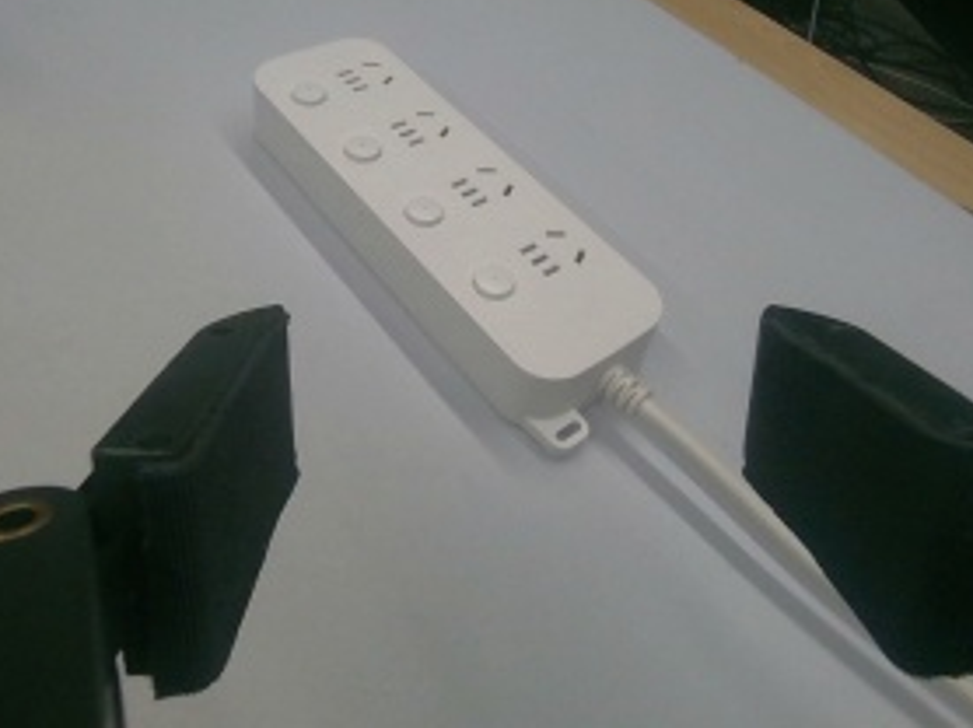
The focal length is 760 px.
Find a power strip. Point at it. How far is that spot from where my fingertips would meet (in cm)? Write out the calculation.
Where the fingertips would meet: pixel (496, 352), depth: about 11.2 cm
Power strip: pixel (523, 295), depth: about 26.8 cm
Forward = object depth - fingertip depth = 26.8 - 11.2 = 15.6 cm
Right of the fingertips: about 2.2 cm
Down from the fingertips: about -1.1 cm
Total distance = sqrt(forward^2 + right^2 + down^2) = sqrt(15.6^2 + 2.2^2 + (-1.1)^2) = 15.8 cm
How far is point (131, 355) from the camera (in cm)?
27.0
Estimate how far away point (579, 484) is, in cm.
25.9
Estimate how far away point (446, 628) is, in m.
0.223
